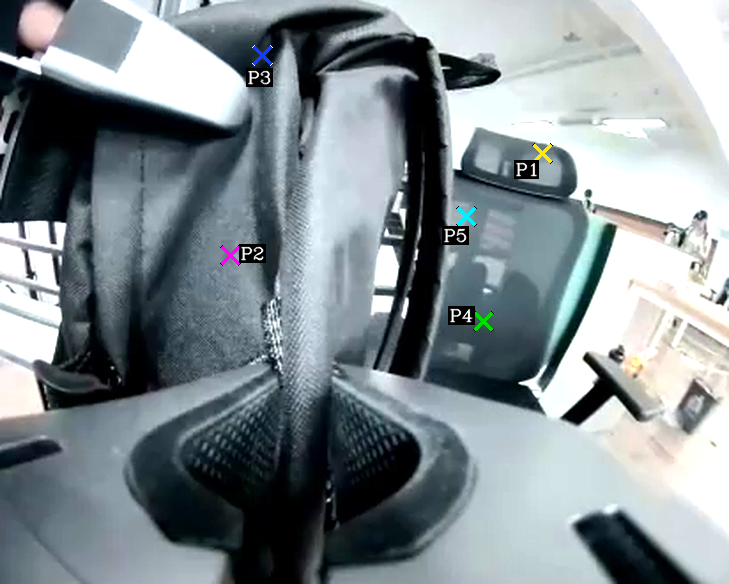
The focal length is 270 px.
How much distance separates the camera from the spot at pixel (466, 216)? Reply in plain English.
Estimated at 0.709 m.
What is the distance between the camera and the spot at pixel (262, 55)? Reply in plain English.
0.086 m or so.
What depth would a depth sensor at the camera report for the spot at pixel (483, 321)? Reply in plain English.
Around 0.755 m.
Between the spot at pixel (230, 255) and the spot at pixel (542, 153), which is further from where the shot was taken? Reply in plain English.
Farther: the spot at pixel (542, 153)
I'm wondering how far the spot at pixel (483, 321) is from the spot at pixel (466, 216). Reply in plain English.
Somewhere around 0.290 m.
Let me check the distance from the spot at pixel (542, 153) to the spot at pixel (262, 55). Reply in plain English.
About 0.866 m, straight-line.
